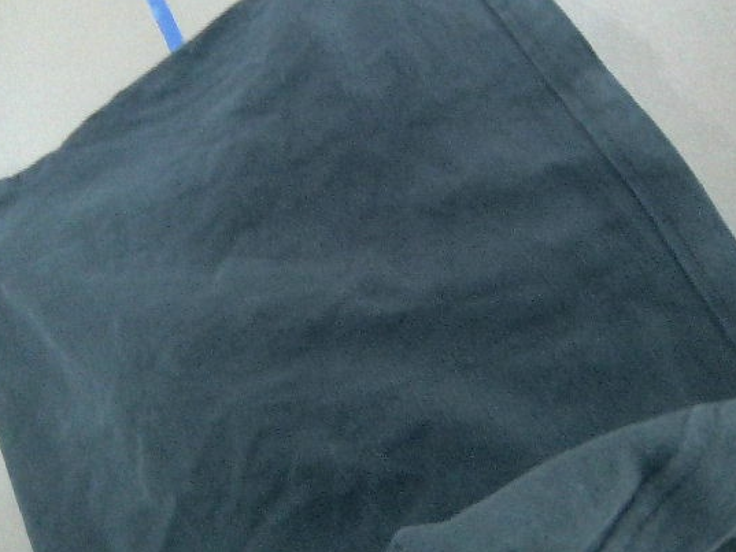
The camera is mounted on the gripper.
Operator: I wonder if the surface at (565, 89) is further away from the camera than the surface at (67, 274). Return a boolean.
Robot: False
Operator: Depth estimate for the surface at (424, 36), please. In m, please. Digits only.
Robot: 0.285
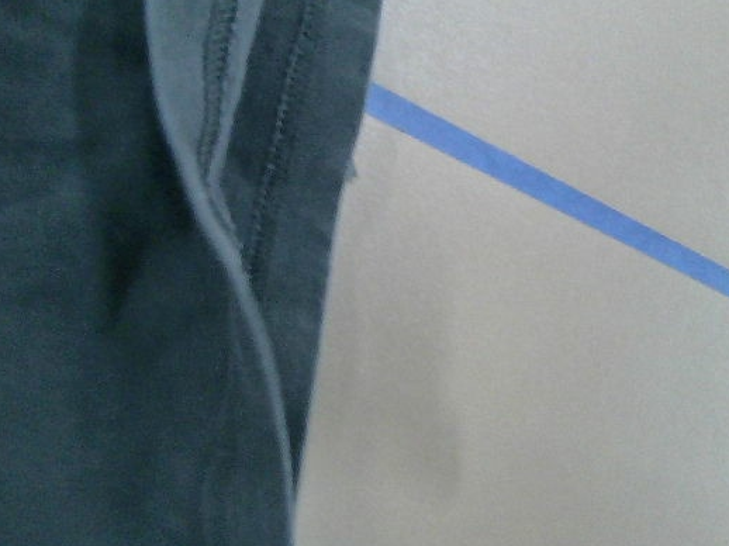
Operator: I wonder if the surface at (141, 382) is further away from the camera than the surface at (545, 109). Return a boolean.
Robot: False
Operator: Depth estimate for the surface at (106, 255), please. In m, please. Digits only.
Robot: 0.154
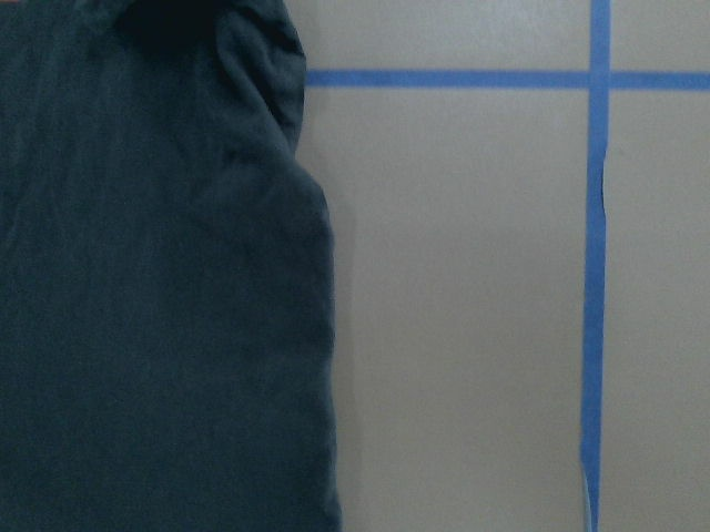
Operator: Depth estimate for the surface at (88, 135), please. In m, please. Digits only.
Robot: 0.271
